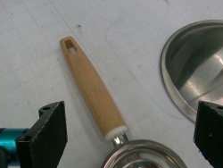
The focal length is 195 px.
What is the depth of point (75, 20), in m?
0.235
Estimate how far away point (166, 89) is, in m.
0.193
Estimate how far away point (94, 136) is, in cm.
17.3
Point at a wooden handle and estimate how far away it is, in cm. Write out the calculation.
Position in the image: (94, 93)
Opposite edges: (79, 92), (101, 80)
Size in the image = √((101 - 79)² + (92 - 80)²) = 25 px
Real size ≈ 2.2 cm
Depth = focal length · real size / size in the image = 195 · 2.2 / 25 = 17.2 cm
